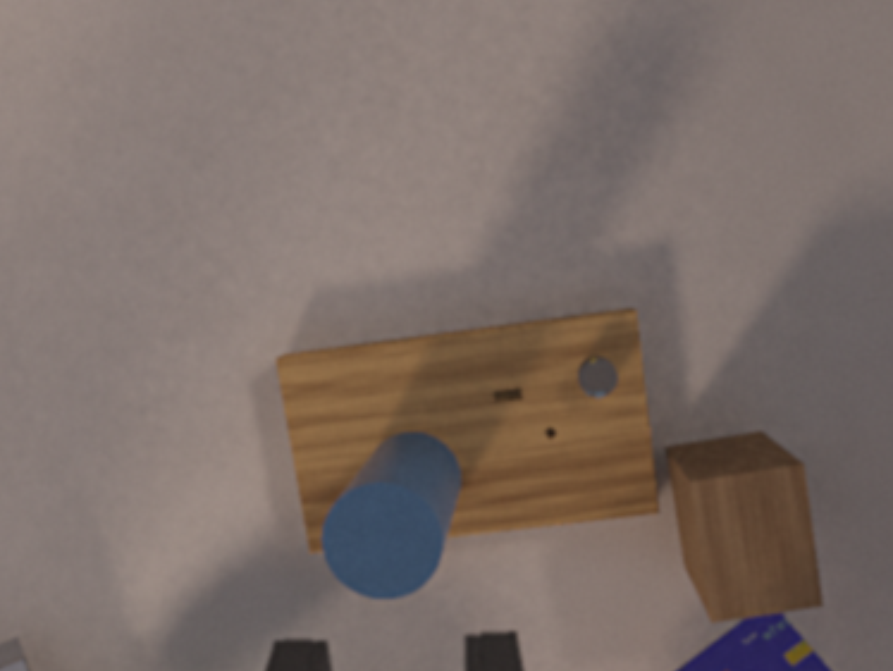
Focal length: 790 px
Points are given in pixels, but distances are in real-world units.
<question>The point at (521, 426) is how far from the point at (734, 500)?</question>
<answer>8 cm</answer>
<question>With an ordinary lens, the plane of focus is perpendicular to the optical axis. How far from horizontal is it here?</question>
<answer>9°</answer>
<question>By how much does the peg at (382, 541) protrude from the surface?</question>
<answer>6 cm</answer>
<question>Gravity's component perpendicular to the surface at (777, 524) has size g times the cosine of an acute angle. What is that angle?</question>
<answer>0°</answer>
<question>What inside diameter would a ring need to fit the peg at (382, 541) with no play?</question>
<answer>4 cm</answer>
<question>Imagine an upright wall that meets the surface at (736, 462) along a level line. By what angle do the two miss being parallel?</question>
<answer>1°</answer>
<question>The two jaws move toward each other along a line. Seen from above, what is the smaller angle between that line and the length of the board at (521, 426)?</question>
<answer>7°</answer>
